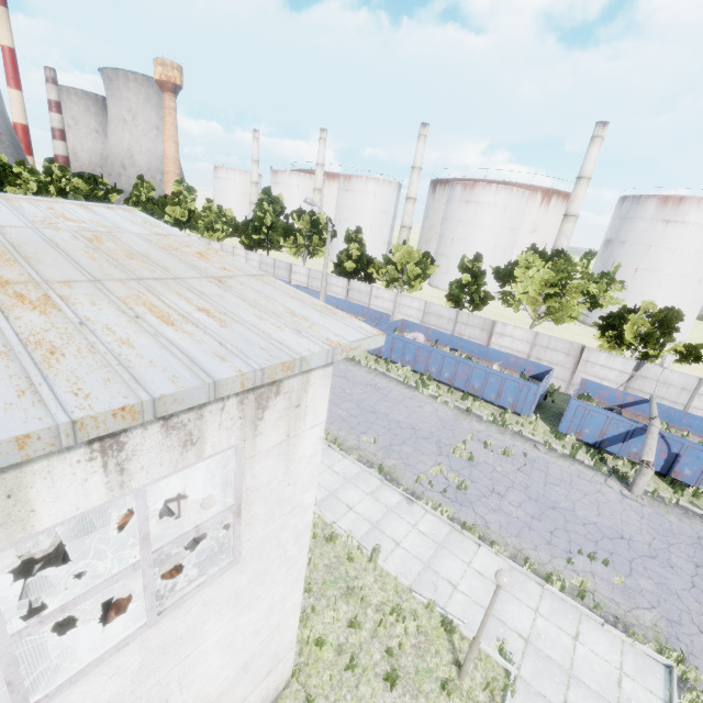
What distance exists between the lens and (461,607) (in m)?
9.75

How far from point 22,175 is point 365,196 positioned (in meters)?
55.5

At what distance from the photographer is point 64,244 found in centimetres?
541

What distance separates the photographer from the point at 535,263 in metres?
27.2

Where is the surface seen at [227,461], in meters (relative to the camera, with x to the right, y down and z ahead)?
(-2.50, 2.23, 7.11)

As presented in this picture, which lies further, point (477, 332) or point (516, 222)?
point (516, 222)

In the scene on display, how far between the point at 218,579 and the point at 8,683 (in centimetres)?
204

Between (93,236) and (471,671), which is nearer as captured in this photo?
(93,236)

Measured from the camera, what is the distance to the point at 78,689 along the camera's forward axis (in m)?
3.49

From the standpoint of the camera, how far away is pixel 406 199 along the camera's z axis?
6141 cm

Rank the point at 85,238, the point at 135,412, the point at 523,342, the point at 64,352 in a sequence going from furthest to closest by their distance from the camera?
the point at 523,342 > the point at 85,238 > the point at 64,352 > the point at 135,412

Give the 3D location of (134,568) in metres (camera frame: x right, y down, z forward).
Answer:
(-2.22, 2.22, 3.60)

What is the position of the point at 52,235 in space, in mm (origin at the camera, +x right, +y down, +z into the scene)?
(-4833, -1871, 5676)

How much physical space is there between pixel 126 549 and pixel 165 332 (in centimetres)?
709

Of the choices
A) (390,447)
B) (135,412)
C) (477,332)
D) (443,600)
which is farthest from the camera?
(477,332)

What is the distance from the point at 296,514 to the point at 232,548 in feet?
3.57

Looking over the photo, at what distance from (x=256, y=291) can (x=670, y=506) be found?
1957cm

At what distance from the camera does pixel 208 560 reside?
8.77m

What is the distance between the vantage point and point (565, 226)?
4938cm

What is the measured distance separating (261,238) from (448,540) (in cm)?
4344

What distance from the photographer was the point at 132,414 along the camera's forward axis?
257 centimetres

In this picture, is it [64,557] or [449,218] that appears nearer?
[64,557]

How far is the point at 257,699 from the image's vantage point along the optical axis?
668cm
